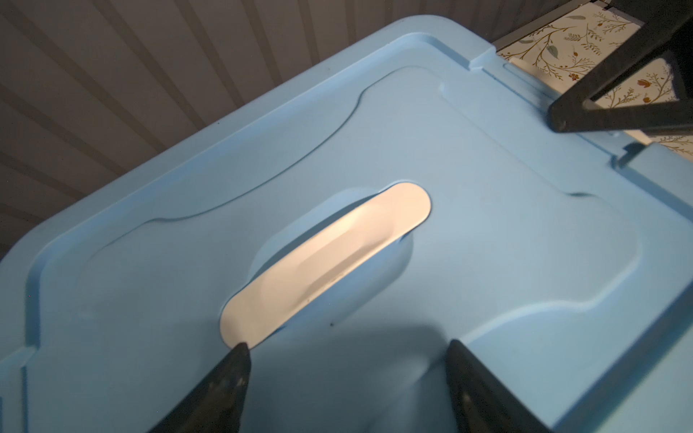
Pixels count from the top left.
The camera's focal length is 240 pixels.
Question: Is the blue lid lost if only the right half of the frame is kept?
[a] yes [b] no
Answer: [b] no

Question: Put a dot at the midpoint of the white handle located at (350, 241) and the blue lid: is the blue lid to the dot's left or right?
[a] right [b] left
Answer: [a] right

